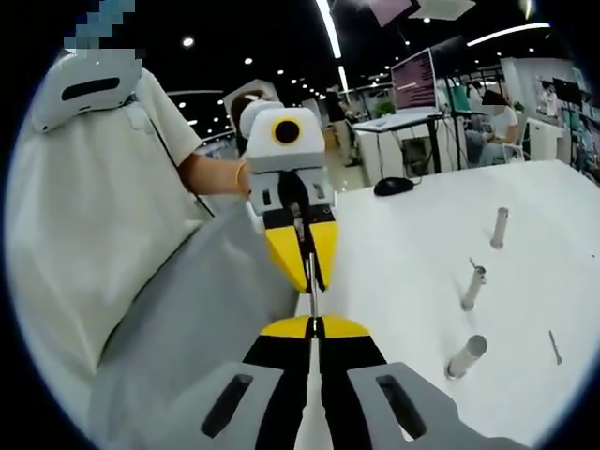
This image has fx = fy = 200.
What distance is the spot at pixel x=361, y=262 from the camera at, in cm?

Approximately 31.0 cm.

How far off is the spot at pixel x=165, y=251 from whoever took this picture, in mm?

Approximately 203 mm.

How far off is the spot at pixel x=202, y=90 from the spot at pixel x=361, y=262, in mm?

Approximately 4627 mm.

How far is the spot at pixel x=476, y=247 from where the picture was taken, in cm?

Approximately 23.3 cm.

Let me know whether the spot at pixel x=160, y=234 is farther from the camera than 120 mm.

Yes.

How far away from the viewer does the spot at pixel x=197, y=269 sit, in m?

Approximately 0.224 m.

